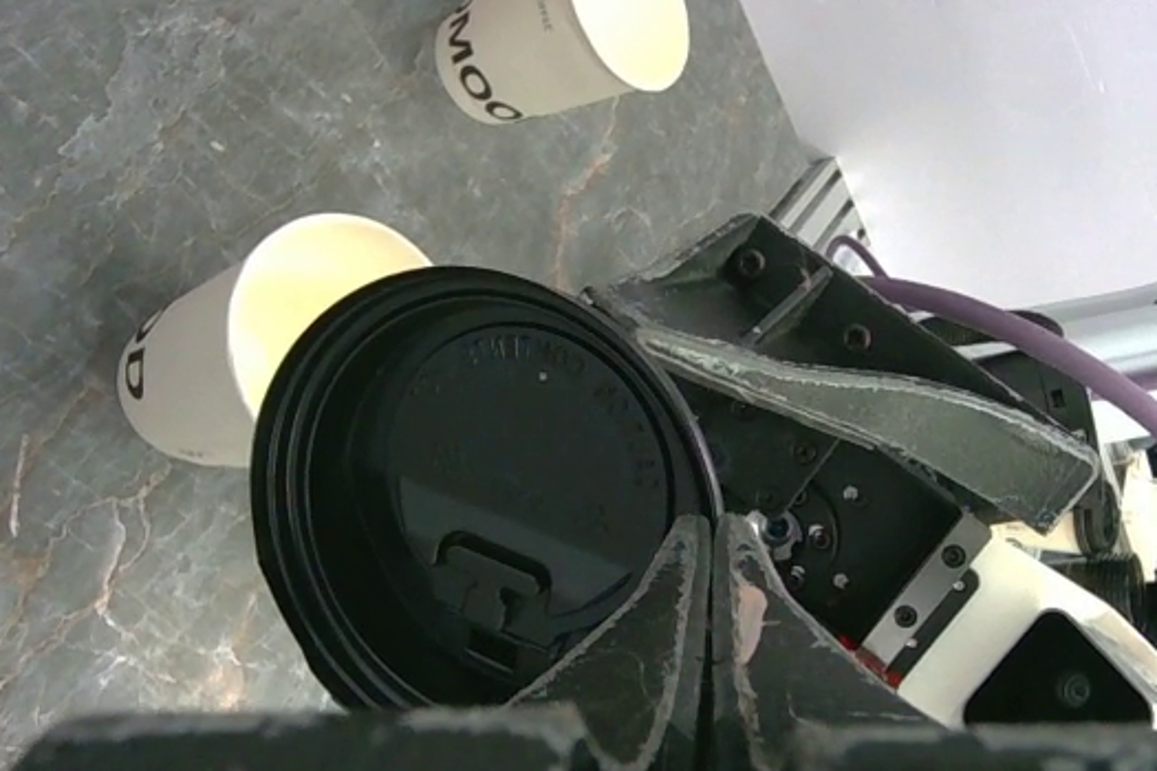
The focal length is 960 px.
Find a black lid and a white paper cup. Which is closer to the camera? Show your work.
Black lid: at (483, 470), depth ≈ 17.1 cm
White paper cup: at (567, 38), depth ≈ 43.5 cm
Comparison: 17.1 < 43.5
Closer to the camera: black lid
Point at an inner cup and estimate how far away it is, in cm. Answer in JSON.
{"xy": [327, 254], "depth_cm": 31.5}
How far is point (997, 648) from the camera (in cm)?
24.2
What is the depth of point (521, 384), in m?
0.166
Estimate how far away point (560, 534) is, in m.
0.168
